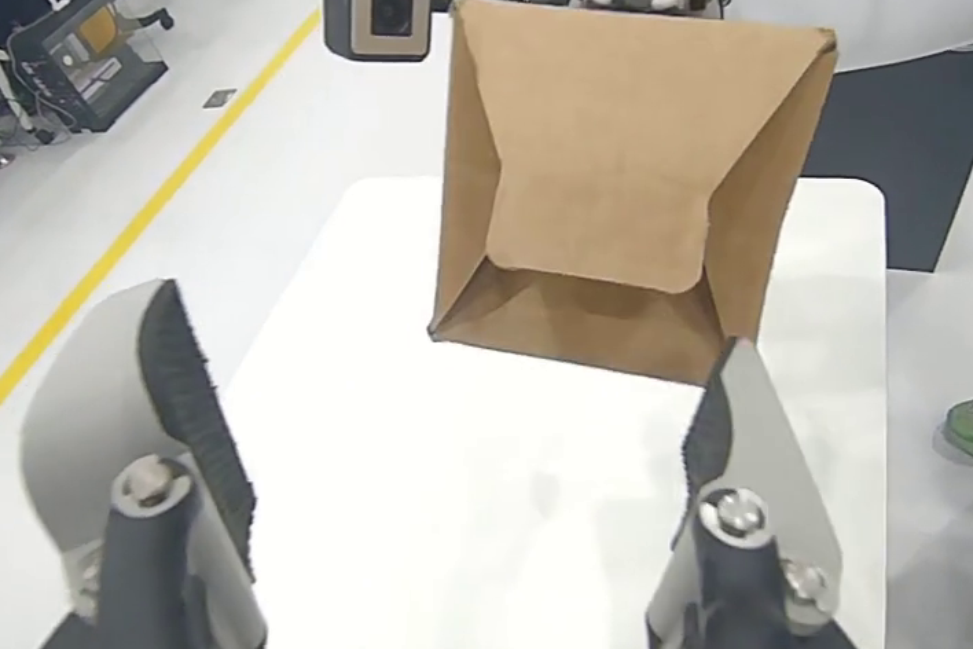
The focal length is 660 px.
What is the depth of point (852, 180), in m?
0.614
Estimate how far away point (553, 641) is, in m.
0.453
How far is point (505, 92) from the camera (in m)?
0.143
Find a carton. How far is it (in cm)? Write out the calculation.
Position in the image: (624, 161)
Opposite edges: (614, 368), (645, 15)
Size in the image = sqrt((645 - 614)**2 + (368 - 15)**2) = 354 px
Real size ~ 8.0 cm
Distance = focal length * real size / size in the image = 660 * 8.0 / 354 = 14.9 cm
